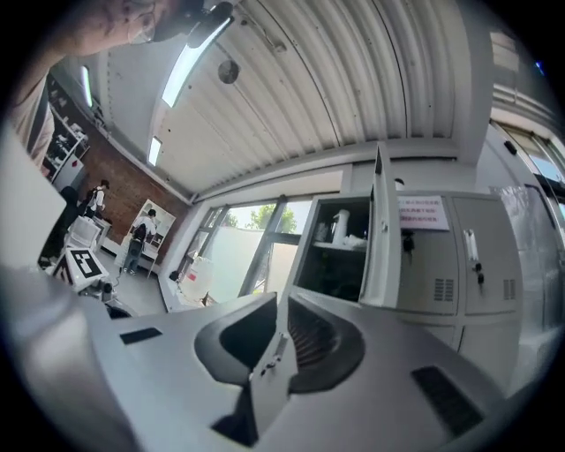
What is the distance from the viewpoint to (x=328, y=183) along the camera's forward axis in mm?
1507

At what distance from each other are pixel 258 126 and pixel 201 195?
308.9cm

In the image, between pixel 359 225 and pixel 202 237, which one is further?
pixel 202 237

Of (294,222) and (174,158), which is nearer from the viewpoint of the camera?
(294,222)

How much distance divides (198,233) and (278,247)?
283.2 cm

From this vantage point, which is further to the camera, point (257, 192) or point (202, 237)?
point (202, 237)

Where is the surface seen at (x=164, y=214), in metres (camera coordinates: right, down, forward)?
(-3.627, -0.357, 3.277)

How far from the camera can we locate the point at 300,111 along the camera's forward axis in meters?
1.136

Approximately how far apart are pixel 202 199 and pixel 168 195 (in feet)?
4.025

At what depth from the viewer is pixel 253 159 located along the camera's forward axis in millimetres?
1975

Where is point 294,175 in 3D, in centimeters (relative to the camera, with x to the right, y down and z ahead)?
(14.5, -66.5, 168.6)

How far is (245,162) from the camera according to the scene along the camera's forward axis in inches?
82.80

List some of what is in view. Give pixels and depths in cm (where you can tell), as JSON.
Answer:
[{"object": "bottle", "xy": [340, 225], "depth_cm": 58.5}, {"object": "notice", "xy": [418, 214]}]

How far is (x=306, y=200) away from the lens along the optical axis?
1.807m

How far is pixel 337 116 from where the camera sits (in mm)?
1055

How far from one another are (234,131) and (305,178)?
1207 millimetres

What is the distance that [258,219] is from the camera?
7.153ft

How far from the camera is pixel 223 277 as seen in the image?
6.273 feet
